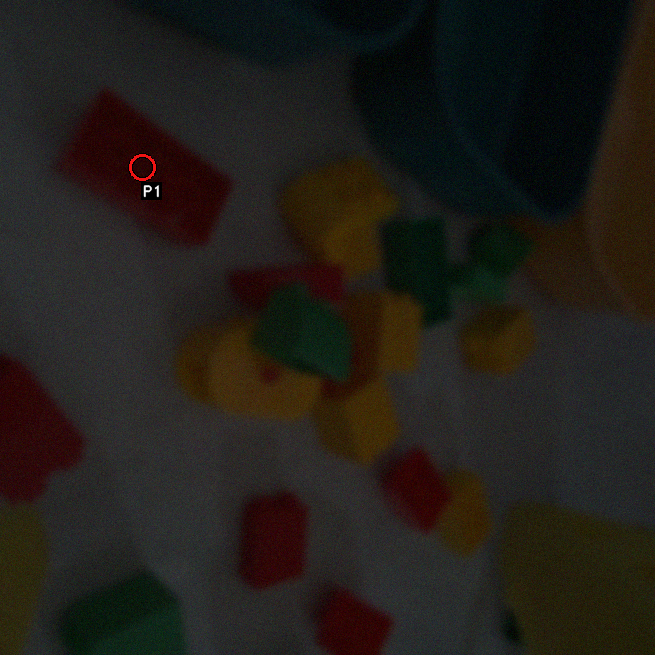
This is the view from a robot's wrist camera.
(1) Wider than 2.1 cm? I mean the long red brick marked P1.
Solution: yes
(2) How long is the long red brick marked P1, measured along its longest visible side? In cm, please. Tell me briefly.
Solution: Somewhere around 6.5 cm.
